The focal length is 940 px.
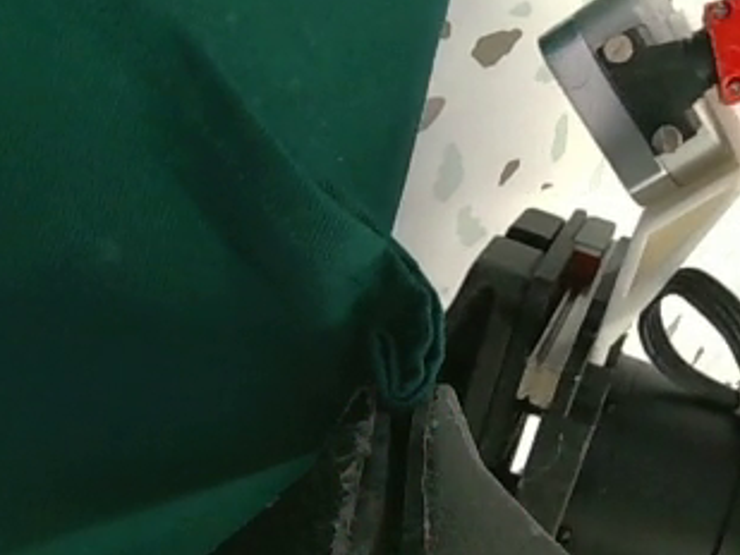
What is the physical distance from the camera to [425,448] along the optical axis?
112 millimetres

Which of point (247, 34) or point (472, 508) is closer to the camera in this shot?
point (472, 508)

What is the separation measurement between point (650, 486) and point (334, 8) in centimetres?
11.7

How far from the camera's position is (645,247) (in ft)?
0.583

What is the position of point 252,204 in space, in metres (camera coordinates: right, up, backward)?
(-0.021, 0.013, -0.173)

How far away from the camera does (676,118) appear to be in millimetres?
166

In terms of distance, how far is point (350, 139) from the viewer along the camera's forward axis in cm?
19.7

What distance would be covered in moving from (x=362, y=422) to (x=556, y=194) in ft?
0.710

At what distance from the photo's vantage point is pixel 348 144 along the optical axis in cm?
19.7

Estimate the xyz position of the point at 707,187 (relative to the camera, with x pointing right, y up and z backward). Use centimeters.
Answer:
(6.3, 1.7, -17.0)

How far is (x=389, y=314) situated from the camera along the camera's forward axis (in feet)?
0.510

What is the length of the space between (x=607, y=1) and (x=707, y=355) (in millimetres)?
350

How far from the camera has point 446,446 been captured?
4.44 inches

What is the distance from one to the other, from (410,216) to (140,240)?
0.130 metres

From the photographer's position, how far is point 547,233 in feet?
0.697

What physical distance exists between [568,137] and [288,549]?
25.0cm

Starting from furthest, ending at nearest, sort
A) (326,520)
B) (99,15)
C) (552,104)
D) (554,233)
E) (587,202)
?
(587,202)
(552,104)
(554,233)
(99,15)
(326,520)

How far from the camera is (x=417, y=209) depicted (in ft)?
0.928

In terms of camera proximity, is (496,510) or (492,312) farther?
(492,312)

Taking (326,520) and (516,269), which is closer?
(326,520)

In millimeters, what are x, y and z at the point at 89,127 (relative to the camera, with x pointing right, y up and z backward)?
(-45, 24, -155)

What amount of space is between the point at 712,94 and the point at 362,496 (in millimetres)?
107

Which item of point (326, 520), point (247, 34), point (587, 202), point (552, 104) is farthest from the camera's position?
point (587, 202)
